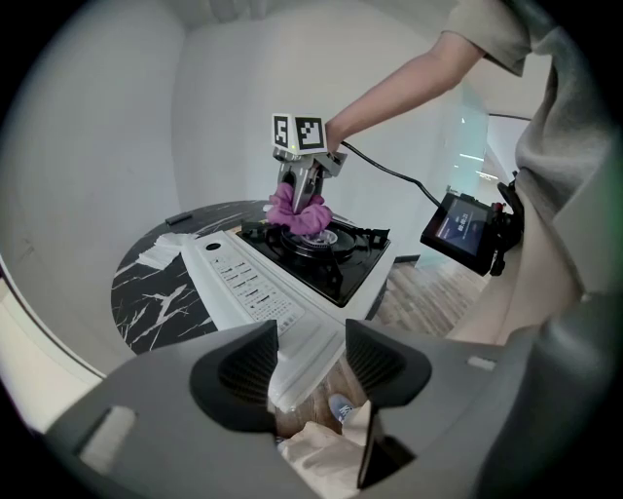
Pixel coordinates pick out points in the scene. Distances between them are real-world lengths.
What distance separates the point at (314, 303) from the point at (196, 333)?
18.0 cm
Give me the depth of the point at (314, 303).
13.6 cm
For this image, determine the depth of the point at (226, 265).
16.5 cm
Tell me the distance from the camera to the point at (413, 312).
116.9 cm
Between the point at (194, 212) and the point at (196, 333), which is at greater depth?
The point at (194, 212)
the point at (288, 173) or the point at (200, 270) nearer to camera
The point at (200, 270)
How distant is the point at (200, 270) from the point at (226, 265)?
3.5 cm
